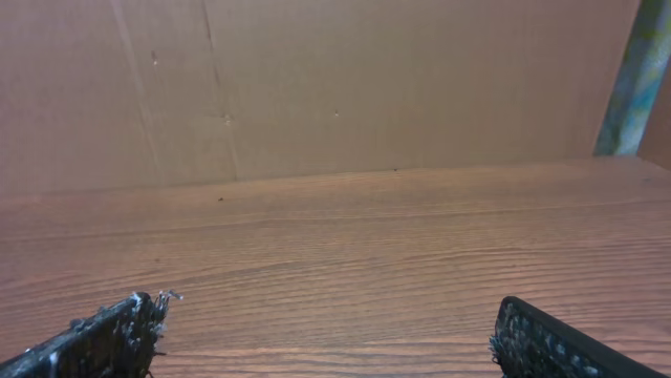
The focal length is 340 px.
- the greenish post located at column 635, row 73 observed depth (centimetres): 56.9
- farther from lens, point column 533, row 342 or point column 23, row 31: point column 23, row 31
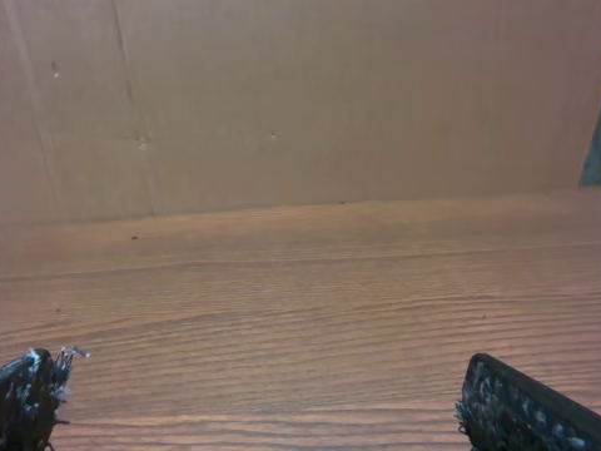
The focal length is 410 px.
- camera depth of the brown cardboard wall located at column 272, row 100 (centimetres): 57.4
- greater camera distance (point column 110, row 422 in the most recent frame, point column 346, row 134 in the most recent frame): point column 346, row 134 in the most recent frame
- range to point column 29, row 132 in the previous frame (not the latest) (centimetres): 60.6
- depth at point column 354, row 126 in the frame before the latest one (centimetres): 60.7
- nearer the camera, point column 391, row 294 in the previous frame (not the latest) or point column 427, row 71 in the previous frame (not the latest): point column 391, row 294 in the previous frame (not the latest)
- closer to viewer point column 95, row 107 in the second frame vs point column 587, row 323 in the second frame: point column 587, row 323 in the second frame
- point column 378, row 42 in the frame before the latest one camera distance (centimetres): 54.8
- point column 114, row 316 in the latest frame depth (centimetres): 40.3
